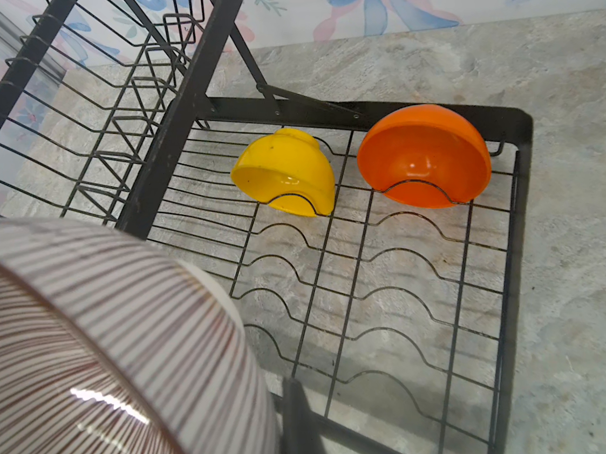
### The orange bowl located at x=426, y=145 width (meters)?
0.111 meters

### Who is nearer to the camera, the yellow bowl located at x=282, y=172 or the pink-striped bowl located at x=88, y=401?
the pink-striped bowl

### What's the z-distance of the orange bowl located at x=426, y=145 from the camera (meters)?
0.327 meters

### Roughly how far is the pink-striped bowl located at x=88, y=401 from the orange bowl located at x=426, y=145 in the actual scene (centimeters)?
31.0 centimeters

